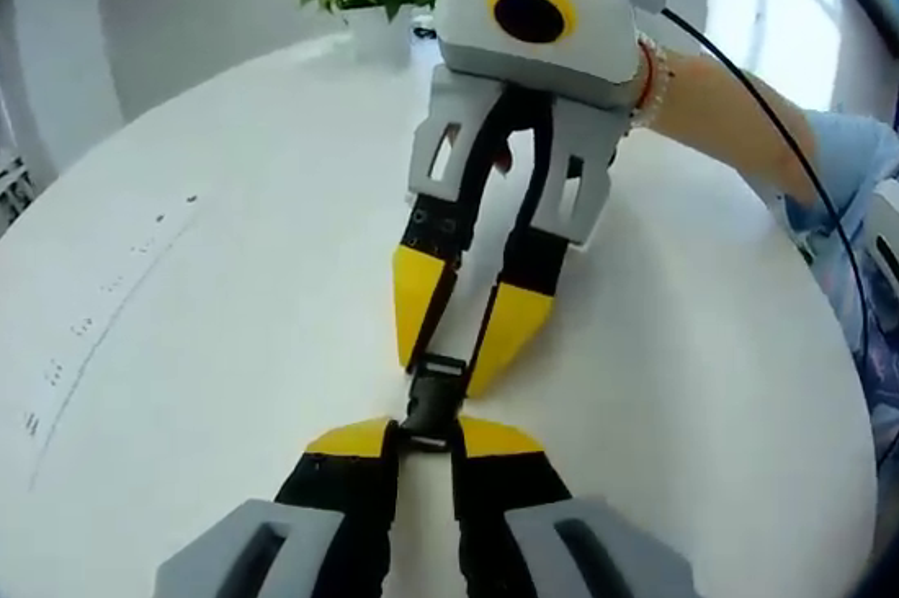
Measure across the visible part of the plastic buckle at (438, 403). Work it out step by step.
Physical size ~ 1.8 cm
Opposite edges: (408, 396), (458, 409)
Size in the image = sqrt((458 - 408)**2 + (409 - 396)**2) = 52 px
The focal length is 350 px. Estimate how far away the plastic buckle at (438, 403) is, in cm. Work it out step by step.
Distance = focal length * physical size / size in the image = 350 * 1.8 / 52 = 12.1 cm
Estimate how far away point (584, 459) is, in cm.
10.1
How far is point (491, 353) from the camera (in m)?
0.12
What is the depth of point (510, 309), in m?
0.12
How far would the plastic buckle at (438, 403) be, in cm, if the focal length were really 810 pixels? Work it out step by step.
Distance = focal length * physical size / size in the image = 810 * 1.8 / 52 = 28.0 cm
